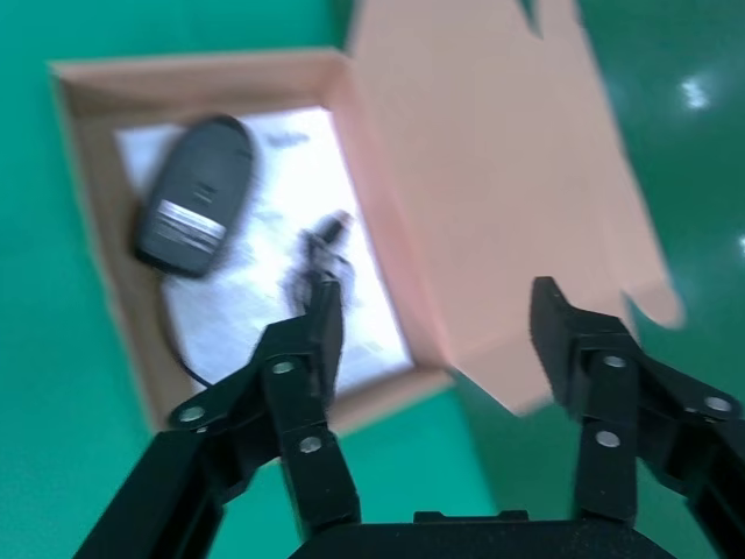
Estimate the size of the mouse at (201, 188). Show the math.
Real size ≈ 11.3 cm
Edge pixels: (162, 270), (235, 119)
Size in the image = √((235 - 162)² + (270 - 119)²) = 168 px
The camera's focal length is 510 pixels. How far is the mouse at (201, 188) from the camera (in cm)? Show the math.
Depth = focal length · real size / size in the image = 510 · 11.3 / 168 = 34.3 cm
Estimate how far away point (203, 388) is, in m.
0.326
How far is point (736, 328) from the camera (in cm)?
52.8
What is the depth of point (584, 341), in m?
0.123
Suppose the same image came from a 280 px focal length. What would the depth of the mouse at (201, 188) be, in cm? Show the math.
Depth = focal length · real size / size in the image = 280 · 11.3 / 168 = 18.8 cm
